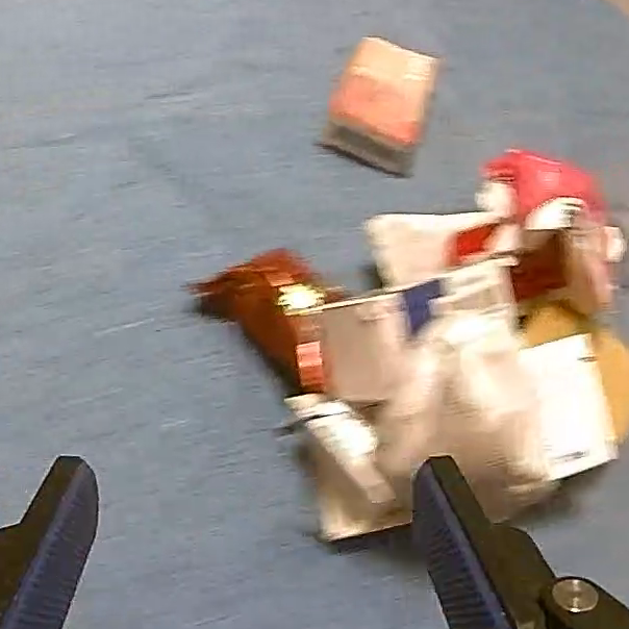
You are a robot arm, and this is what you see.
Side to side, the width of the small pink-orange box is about 2.2 inches.
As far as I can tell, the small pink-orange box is 13.6 inches from the camera.
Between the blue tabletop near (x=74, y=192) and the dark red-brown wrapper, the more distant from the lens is the blue tabletop.
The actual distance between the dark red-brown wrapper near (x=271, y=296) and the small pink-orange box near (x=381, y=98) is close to 6.5 inches.
